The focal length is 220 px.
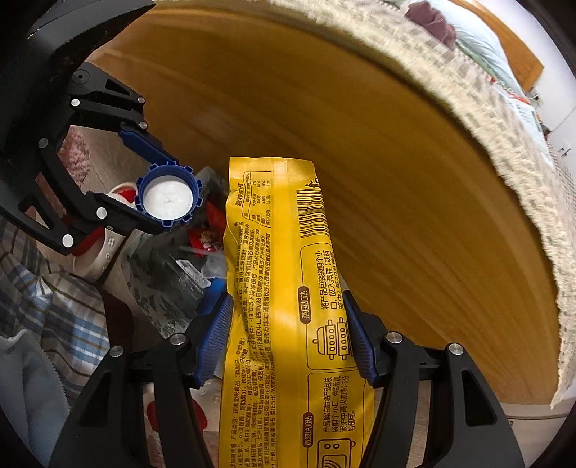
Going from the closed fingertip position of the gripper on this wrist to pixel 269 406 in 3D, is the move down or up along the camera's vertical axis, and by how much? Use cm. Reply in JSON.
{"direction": "down", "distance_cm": 3.9}

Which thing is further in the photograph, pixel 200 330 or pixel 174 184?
pixel 174 184

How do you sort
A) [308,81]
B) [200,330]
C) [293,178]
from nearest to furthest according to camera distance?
[200,330]
[308,81]
[293,178]

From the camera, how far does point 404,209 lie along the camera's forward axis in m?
0.131

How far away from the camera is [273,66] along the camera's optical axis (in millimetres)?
109

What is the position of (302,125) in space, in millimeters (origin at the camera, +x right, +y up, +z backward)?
(11, 75, -134)

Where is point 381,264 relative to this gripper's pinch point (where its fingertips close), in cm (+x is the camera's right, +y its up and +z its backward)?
(8.7, 1.3, -6.3)

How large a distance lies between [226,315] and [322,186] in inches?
4.72

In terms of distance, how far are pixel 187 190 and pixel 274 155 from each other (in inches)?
3.00

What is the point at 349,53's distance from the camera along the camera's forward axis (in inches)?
3.04

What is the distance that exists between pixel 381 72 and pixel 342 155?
0.063 metres

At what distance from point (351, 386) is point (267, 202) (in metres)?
0.110

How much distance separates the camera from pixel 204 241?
32.8cm

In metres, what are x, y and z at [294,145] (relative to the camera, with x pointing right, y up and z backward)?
(0.006, 0.069, -0.154)

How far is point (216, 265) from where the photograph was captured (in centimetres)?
31.5

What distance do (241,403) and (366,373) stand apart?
5.6 cm

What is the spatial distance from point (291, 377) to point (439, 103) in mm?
141

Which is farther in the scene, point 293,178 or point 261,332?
point 293,178

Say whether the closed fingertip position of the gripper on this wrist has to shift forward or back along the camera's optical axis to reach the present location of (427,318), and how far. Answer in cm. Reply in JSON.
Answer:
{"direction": "forward", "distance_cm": 7.2}

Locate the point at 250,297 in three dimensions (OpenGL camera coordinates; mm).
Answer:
(-17, -27, -101)

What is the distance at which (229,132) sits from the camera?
0.626ft

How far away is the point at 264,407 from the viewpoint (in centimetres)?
7.8

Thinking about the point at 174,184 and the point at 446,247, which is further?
the point at 174,184

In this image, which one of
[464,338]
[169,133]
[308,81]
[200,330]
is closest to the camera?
[200,330]

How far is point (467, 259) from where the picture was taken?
11.4cm

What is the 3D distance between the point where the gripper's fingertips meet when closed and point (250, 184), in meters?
0.075

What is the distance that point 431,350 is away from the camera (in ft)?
0.212
